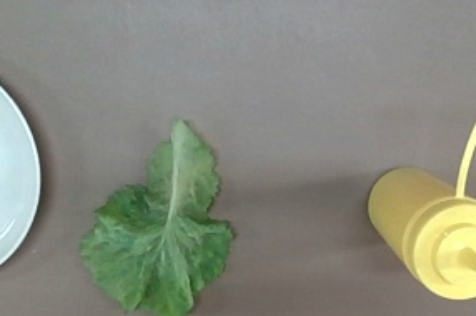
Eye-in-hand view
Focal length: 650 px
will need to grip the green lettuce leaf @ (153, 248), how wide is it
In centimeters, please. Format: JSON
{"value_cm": 14.0}

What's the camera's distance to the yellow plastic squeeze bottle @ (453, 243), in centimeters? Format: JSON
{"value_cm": 38.7}

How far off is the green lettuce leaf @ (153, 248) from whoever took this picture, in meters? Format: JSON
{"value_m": 0.550}

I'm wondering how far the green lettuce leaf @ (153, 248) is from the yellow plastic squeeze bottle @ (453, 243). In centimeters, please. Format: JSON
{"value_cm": 26.4}

